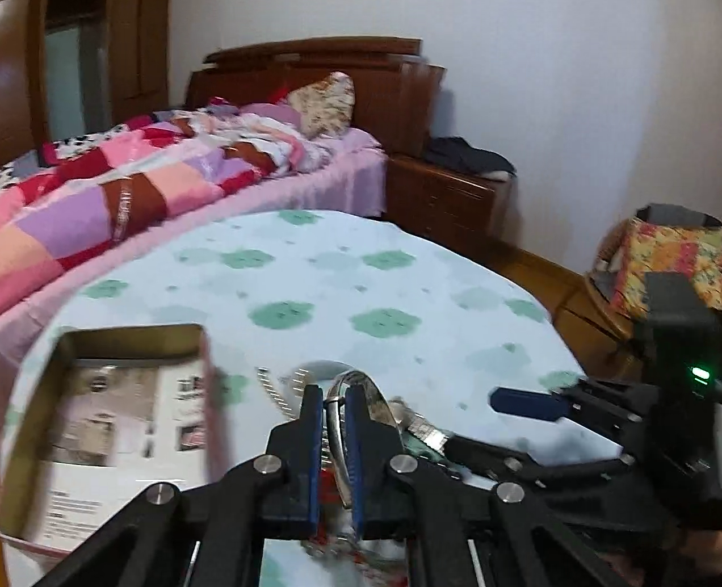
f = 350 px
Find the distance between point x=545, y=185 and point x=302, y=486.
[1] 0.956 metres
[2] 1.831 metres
2
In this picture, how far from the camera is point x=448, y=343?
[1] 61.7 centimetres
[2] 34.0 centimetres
2
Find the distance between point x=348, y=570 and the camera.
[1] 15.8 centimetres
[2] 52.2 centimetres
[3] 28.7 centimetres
1
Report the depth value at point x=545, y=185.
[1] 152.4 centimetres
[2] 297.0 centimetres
1
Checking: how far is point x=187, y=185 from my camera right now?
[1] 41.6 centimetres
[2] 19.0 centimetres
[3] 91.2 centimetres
3
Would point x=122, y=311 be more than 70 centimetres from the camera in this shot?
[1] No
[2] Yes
1
